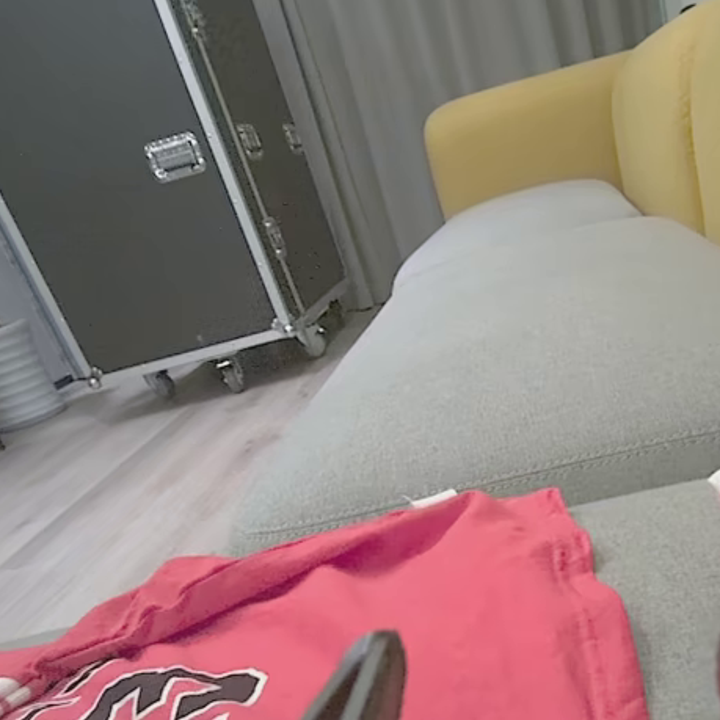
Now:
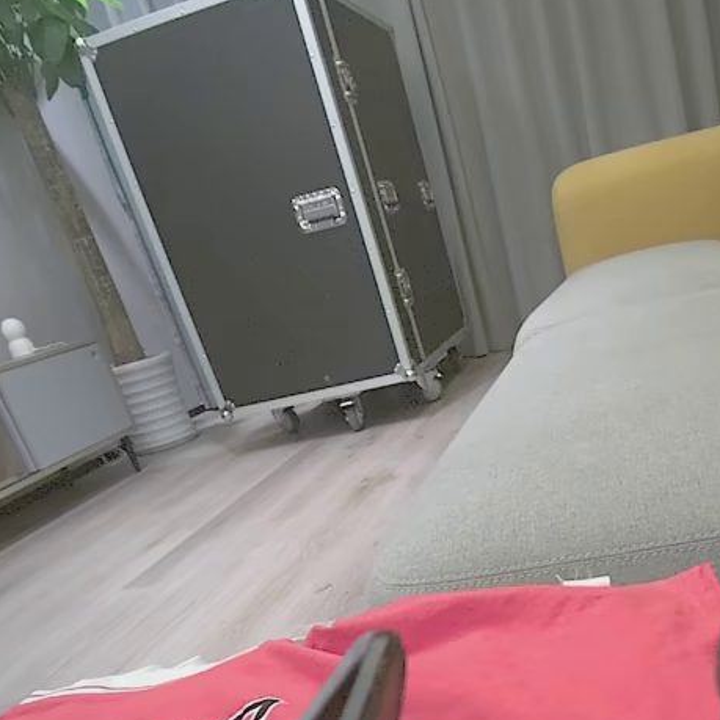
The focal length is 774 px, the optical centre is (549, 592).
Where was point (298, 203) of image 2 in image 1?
[151, 150]
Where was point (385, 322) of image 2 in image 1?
[256, 275]
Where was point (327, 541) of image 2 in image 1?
[210, 508]
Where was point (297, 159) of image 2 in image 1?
[147, 102]
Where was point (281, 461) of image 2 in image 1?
[158, 429]
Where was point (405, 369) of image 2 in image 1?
[283, 324]
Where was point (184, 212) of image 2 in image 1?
[25, 164]
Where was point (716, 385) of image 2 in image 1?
[578, 315]
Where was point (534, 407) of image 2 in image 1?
[400, 348]
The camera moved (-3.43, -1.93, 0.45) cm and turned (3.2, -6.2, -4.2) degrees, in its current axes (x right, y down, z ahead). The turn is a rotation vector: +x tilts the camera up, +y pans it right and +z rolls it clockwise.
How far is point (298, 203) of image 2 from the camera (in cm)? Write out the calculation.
Same point in image 1: (151, 150)
Lens distortion: too large to triangulate
Depth ≈ 237.0 cm
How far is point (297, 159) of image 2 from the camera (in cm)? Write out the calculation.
Same point in image 1: (147, 102)
Lens distortion: too large to triangulate
Depth ≈ 231.2 cm
